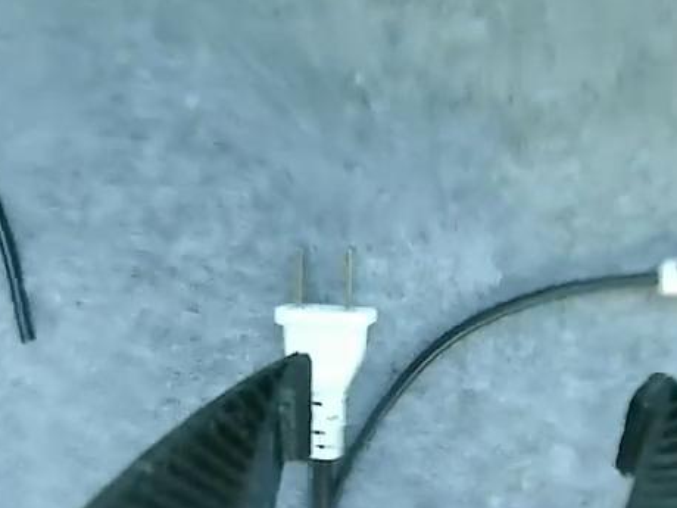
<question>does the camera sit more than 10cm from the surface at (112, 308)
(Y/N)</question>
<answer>Y.</answer>
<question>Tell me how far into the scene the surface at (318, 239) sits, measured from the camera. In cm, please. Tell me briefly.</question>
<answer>The surface at (318, 239) has a depth from the camera of 16.9cm.</answer>
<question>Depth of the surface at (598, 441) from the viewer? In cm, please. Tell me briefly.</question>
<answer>The distance from the camera to the surface at (598, 441) is 16.2cm.</answer>
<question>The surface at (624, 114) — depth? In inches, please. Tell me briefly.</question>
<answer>From the lens, the surface at (624, 114) is about 6.0in away.</answer>
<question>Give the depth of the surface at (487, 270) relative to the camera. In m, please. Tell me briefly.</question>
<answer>The z-distance from the camera to the surface at (487, 270) is 0.162m.</answer>
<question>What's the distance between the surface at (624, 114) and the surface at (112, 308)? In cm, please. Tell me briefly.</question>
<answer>The actual distance between the surface at (624, 114) and the surface at (112, 308) is close to 13.8cm.</answer>
